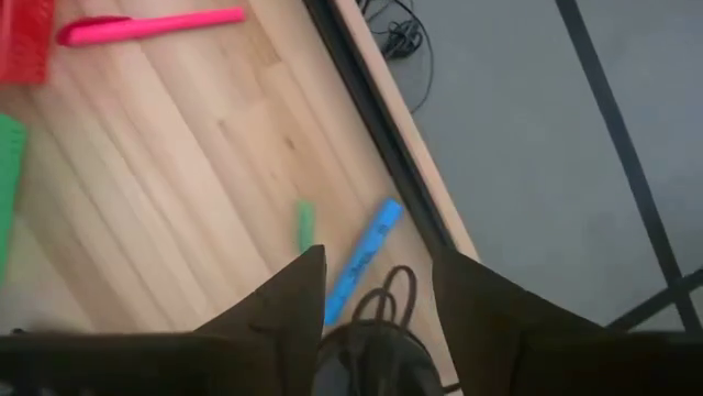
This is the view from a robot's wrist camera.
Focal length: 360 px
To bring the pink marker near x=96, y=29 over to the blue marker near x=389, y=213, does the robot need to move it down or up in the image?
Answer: down
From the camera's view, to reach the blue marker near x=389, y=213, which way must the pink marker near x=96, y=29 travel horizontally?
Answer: right
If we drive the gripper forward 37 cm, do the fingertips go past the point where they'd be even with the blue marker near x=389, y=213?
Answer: yes
